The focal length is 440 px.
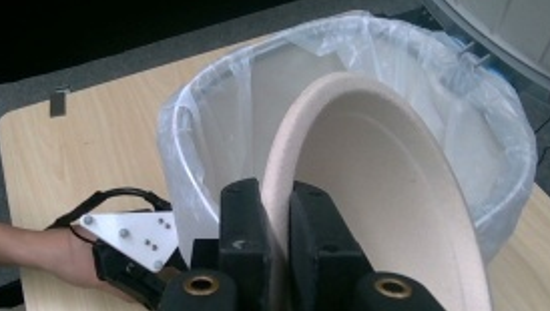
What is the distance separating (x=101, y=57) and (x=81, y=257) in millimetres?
1163

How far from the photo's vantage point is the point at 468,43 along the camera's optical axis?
1.041ft

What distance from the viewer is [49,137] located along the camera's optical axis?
1.810ft

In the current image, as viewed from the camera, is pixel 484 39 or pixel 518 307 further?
pixel 518 307

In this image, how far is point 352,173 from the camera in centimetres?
19.1

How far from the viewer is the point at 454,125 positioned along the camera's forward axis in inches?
12.58

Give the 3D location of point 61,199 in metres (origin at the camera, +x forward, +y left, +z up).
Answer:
(0.498, 0.257, -0.053)

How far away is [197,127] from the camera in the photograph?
0.951ft

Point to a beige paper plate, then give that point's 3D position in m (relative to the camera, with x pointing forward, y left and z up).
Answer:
[392,191], at (0.195, -0.050, -0.016)

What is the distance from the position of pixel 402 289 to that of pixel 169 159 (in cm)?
20.5

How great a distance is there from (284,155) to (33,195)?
48.5 centimetres

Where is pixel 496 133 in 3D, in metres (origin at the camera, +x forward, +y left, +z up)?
(0.292, -0.138, 0.013)

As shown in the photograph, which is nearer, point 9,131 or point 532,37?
point 532,37

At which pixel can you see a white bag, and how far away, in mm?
[364,45], 342 mm

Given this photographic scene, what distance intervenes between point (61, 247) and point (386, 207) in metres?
0.313

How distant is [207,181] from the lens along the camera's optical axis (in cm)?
25.5

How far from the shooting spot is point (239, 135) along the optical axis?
1.136ft

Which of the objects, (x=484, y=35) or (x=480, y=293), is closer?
(x=480, y=293)

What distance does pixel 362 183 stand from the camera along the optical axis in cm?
19.3
